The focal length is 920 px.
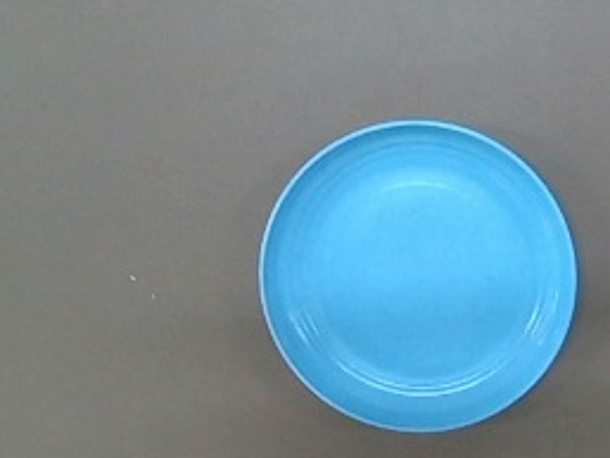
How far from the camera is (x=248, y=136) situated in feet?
1.978

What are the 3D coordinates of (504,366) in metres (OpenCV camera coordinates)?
(0.127, 0.088, 0.575)

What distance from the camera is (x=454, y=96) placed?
57.3cm

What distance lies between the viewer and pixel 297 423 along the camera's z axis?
624 mm

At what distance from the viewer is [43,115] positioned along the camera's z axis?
62.7 cm

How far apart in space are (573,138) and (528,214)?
56 millimetres

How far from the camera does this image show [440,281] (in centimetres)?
58.6

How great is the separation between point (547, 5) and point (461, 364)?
0.766 ft

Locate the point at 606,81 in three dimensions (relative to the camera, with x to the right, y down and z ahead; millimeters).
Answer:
(188, -92, 553)

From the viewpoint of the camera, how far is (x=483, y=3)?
562 millimetres

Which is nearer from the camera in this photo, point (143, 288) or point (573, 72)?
point (573, 72)

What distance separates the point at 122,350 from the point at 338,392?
0.151m

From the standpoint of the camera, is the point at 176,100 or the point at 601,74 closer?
the point at 601,74

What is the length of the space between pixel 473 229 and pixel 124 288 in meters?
0.234

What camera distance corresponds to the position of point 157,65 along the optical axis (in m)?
0.607

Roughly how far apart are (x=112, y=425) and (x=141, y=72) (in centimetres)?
23.8

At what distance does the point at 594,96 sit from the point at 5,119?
380 millimetres

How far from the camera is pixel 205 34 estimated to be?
599mm

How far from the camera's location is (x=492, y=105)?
56.9cm

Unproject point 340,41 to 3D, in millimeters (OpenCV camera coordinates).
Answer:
(24, -118, 583)
